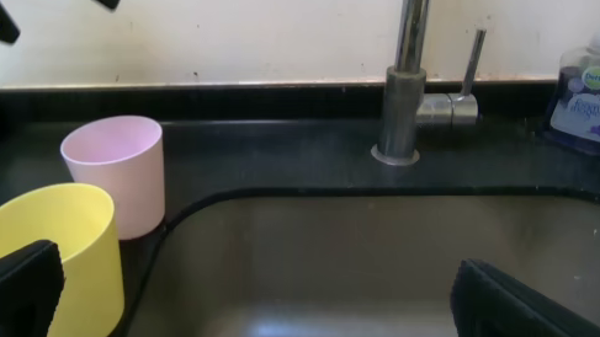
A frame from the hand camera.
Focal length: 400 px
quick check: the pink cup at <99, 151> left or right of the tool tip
Left
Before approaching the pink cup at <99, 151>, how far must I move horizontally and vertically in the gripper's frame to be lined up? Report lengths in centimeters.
Left 13.4 centimeters, down 9.7 centimeters
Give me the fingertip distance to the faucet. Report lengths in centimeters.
31.2 centimeters
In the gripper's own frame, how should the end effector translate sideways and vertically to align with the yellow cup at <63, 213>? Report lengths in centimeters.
Left 13.1 centimeters, down 9.9 centimeters
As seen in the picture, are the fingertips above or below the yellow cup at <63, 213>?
Below
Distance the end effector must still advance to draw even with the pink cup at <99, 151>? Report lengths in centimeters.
21.3 centimeters
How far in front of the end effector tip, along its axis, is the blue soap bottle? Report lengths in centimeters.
28.9 centimeters
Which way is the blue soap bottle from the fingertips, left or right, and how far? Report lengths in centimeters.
Right 32.4 centimeters
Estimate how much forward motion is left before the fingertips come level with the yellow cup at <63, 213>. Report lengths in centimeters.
13.7 centimeters
